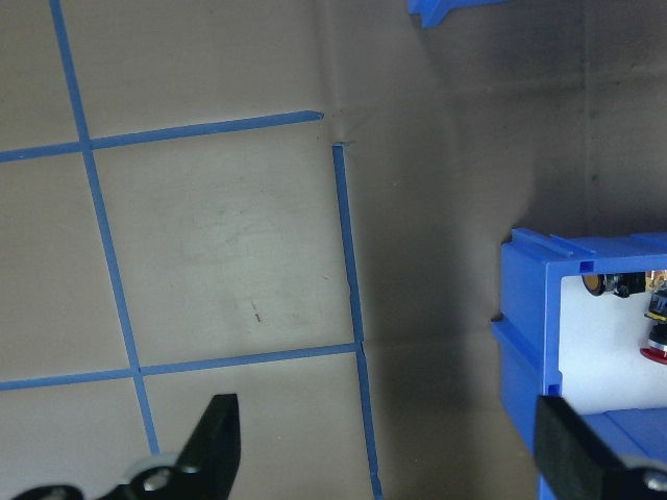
From the lens, point [601, 146] is about 45.8 centimeters away.
Point [392, 147] is at a depth of 46.2 centimeters.
Between point [258, 467] and point [517, 167], the one that lies farther from the camera is point [258, 467].
Looking through the camera, point [600, 389] is about 48.0 centimeters away.
